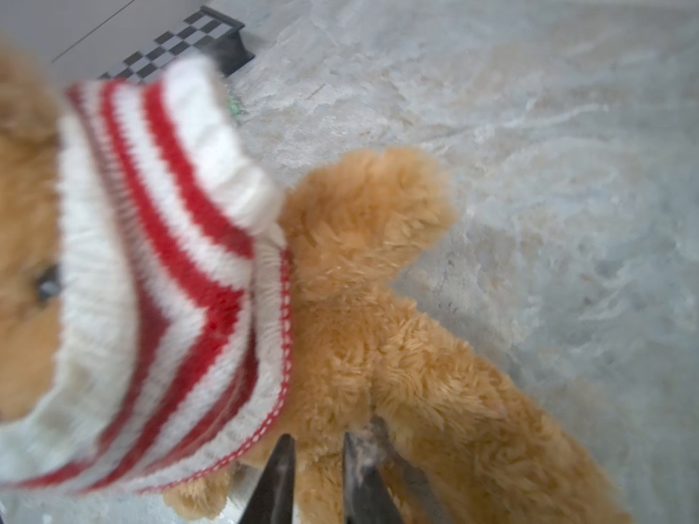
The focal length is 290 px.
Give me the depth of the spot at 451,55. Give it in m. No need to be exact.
0.38 m
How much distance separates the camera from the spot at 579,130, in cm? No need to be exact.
30 cm
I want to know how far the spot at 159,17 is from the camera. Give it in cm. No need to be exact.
56 cm
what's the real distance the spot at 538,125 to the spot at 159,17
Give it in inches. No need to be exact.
27 in
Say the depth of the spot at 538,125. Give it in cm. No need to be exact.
31 cm
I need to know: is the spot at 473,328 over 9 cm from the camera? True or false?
true
